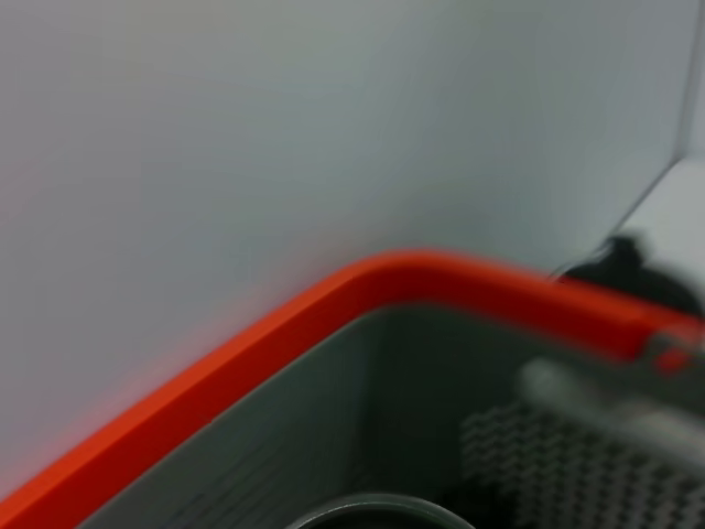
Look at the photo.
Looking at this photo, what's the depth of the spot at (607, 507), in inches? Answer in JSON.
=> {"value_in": 12.1}
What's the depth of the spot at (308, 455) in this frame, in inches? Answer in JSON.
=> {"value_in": 12.2}
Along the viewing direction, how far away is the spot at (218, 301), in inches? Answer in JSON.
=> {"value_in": 10.0}
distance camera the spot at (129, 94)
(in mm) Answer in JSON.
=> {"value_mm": 199}
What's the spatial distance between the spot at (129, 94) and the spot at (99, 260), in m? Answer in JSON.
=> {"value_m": 0.052}
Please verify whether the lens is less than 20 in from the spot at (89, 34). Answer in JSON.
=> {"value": true}
